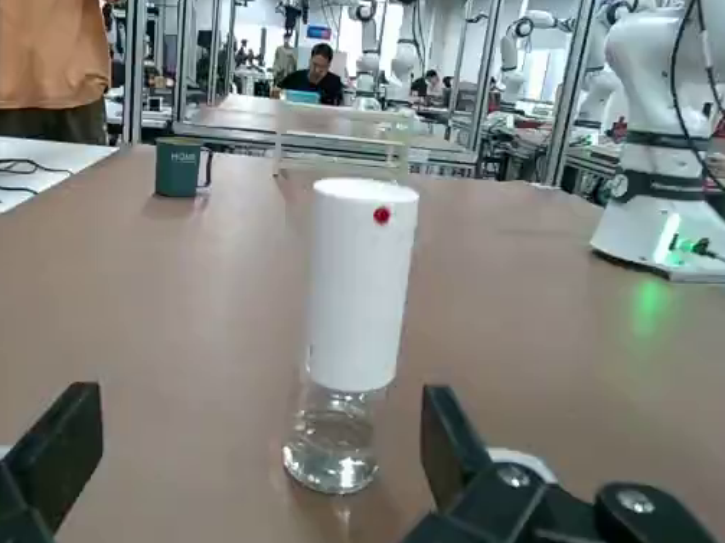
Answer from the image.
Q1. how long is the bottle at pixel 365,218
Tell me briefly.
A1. 19.0 centimeters end to end.

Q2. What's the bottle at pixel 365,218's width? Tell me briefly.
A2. 5.3 centimeters, roughly.

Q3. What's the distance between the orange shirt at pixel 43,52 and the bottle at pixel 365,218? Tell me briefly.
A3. 161.0 centimeters or so.

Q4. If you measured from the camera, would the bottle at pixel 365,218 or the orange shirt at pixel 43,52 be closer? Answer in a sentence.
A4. The nearer one is the bottle.

